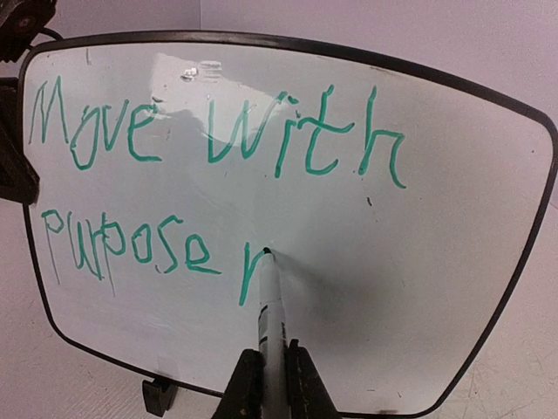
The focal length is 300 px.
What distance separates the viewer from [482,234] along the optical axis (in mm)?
118

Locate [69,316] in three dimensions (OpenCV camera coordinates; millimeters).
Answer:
(-144, 75, 171)

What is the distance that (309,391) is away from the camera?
0.219 feet

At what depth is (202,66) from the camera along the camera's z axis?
0.366 ft

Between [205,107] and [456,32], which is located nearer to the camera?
[205,107]

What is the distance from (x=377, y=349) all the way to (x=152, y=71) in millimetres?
177

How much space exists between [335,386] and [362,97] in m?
0.158

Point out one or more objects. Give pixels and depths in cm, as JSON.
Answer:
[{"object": "marker", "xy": [268, 305], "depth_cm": 10.3}]

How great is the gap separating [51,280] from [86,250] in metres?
0.052

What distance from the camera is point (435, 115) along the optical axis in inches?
4.18

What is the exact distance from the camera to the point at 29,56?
0.115 metres

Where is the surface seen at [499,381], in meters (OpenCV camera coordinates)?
(0.219, 0.164, 0.200)

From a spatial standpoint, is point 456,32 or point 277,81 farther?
point 456,32

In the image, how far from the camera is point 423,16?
0.377 m

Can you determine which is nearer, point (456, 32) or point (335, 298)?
point (335, 298)

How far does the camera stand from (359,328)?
142mm

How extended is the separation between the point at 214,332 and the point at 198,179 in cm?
8.4

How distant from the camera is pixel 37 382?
0.566ft
